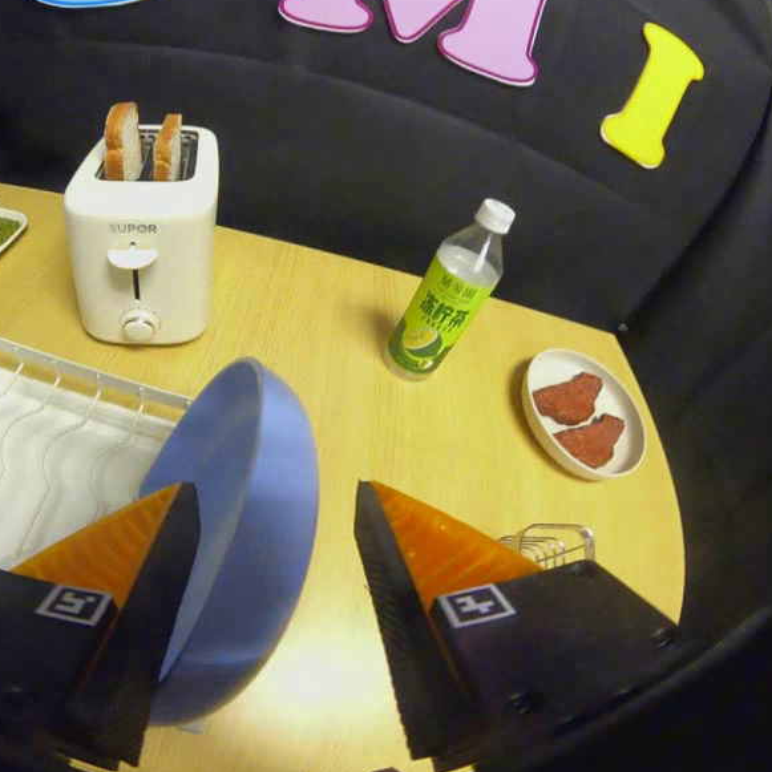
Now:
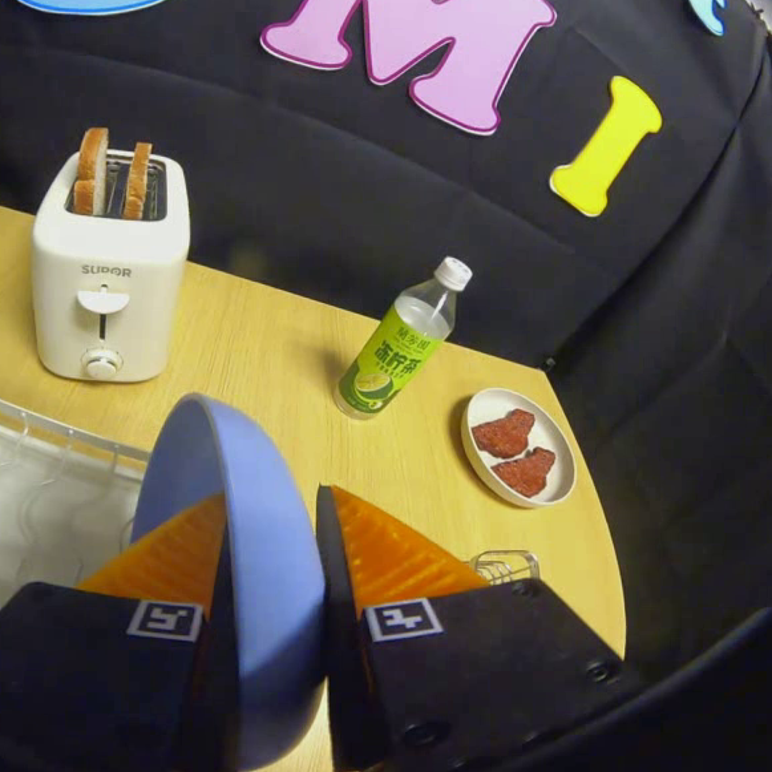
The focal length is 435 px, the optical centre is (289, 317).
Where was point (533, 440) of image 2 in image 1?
[600, 406]
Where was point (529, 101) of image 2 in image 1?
[564, 50]
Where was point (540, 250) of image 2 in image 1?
[600, 205]
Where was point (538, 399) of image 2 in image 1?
[606, 362]
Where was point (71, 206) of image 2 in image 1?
[101, 174]
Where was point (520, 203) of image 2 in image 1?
[572, 155]
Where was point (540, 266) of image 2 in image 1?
[602, 223]
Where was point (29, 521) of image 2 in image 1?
[55, 469]
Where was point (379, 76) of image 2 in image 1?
[404, 34]
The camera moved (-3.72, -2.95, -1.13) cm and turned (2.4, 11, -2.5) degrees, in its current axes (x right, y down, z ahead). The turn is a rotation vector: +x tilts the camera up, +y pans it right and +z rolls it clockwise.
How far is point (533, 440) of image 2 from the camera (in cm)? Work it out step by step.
Match in image 1: (600, 406)
Lens distortion: too large to triangulate
Depth by eye: about 49.5 cm
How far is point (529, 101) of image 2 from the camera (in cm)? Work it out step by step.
Match in image 1: (564, 50)
Lens distortion: too large to triangulate
Depth by eye: about 47.4 cm
